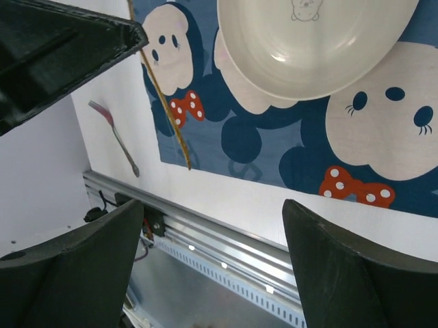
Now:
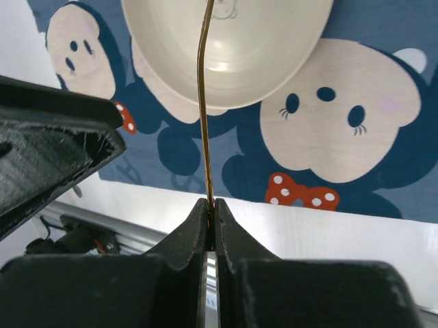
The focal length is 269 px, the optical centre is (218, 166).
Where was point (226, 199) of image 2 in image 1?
[279, 188]
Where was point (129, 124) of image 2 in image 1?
[198, 111]
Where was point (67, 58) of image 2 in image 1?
[154, 50]
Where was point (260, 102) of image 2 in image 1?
[329, 97]
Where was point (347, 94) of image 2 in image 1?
[416, 95]
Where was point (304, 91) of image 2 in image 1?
[373, 90]
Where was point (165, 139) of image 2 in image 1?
[230, 127]
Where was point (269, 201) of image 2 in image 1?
[323, 194]
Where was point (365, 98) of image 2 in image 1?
[434, 100]
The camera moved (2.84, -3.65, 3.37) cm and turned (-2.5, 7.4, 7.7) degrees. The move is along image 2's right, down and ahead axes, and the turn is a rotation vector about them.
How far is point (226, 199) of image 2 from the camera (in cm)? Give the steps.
Same point in image 1: (279, 188)
Lens distortion: small
Corrected for the turn = (279, 188) rotated by (2.5, -7.4, -7.7) degrees = (245, 170)
Shift in y = 170 − 199 = -29 px
Pixels from centre = 170 − 166 = 4 px
Depth = (focal length × move down − pixels from centre × move ahead) ÷ shift = (269 × (-3.65) − 4 × 3.37) ÷ (-29) = (-981.85 − 13.48) ÷ (-29) = -995.33 ÷ (-29) = 34.3 cm
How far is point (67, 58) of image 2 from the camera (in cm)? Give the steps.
Same point in image 1: (154, 50)
Lens distortion: small
Corrected for the turn = (154, 50) rotated by (2.5, -7.4, -7.7) degrees = (97, 43)
Shift in x = 97 − 67 = 30 px
Pixels from centre = 97 − 218 = -121 px
Depth = (focal length × move right − pixels from centre × move ahead) ÷ shift = (269 × 2.84 − (-121) × 3.37) ÷ 30 = (763.96 − (-407.77)) ÷ 30 = 1171.73 ÷ 30 = 39.1 cm
